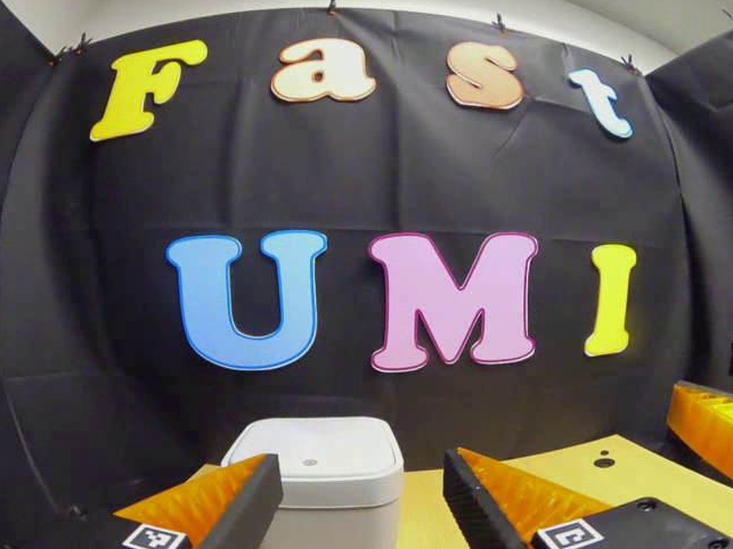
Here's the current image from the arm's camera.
the spot at x=119, y=309 distance from lens (inches): 27
lens-to-spot at x=428, y=474 distance (inches): 29
distance camera to the spot at x=576, y=417 (inches): 30
measured distance the spot at x=344, y=377 to the spot at x=129, y=291 (inches): 20
camera depth of the spot at x=455, y=423 (inches): 29
